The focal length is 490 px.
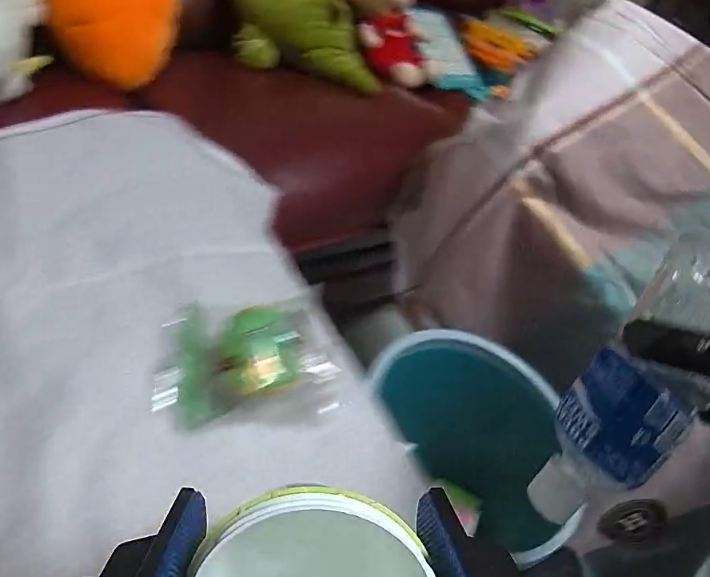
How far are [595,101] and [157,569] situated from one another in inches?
23.30

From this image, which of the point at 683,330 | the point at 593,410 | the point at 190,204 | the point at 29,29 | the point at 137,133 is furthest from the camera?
the point at 29,29

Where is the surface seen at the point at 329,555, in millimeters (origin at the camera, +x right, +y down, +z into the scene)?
(-4, 51, 84)

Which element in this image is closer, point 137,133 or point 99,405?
point 99,405

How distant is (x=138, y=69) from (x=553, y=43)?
629 millimetres

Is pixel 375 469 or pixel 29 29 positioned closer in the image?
pixel 375 469

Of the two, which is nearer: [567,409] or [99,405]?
[567,409]

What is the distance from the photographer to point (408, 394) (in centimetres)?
50.2

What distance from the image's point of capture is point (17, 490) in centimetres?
18.3

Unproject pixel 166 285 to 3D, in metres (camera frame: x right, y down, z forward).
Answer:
(-0.125, -0.005, 0.312)

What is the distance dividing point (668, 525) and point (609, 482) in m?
0.341

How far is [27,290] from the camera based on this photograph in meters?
0.269

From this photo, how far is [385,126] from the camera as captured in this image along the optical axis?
79.4 centimetres

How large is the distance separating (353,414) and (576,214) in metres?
0.351

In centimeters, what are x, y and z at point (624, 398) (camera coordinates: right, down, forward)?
(11.8, 4.2, 18.6)

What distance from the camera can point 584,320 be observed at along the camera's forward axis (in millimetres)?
462

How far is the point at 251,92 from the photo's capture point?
2.536ft

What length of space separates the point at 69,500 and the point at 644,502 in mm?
501

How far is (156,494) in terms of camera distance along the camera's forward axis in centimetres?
21.1

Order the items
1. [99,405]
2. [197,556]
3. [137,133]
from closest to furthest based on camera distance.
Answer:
[197,556], [99,405], [137,133]

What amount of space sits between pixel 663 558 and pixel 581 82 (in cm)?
54.0

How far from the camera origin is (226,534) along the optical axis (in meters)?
0.081

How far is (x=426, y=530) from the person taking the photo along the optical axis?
0.099 metres
